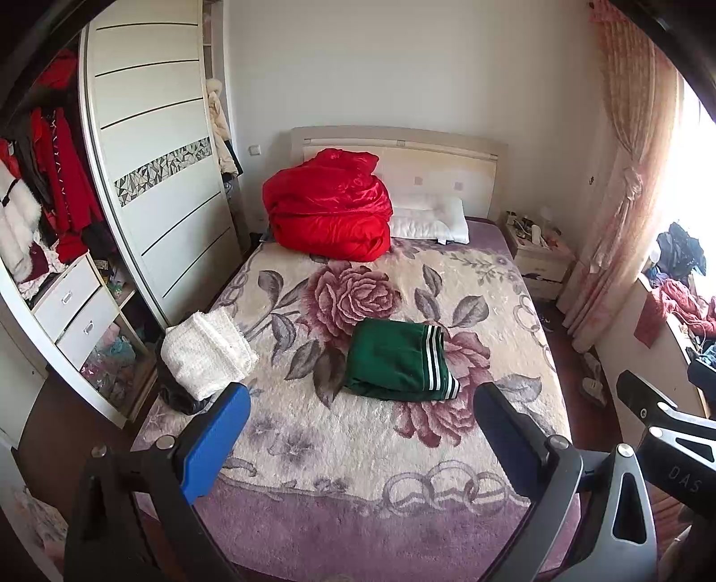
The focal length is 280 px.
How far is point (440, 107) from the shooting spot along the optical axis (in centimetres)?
137.5

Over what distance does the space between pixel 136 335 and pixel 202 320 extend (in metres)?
0.93

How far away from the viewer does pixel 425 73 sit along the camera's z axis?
1.24 meters

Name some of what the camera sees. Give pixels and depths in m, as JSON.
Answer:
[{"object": "folded white fluffy garment", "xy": [206, 354], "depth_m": 0.779}, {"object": "red bundled quilt", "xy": [327, 211], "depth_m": 1.211}, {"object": "white pillow", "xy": [430, 220], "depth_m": 1.541}, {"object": "white wardrobe", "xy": [157, 179], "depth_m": 1.069}, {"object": "bed", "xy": [358, 452], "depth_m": 0.676}]

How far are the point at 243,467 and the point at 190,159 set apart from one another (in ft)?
5.49

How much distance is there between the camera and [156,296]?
1239mm

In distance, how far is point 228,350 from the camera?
2.658 ft

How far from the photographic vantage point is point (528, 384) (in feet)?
2.67

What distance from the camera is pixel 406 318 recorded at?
3.562 ft

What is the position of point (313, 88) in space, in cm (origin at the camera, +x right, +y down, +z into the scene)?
(-32.2, -144.6, 141.2)

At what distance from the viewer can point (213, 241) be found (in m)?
1.72

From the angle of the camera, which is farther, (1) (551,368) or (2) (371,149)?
(2) (371,149)

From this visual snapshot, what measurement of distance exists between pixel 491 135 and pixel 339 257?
4.303 ft

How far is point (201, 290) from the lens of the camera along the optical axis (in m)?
1.66

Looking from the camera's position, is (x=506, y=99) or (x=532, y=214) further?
(x=532, y=214)

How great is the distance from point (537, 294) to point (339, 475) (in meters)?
1.83

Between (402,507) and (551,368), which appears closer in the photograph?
(402,507)

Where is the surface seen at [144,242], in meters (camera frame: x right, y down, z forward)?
(-1.144, -0.317, 1.086)
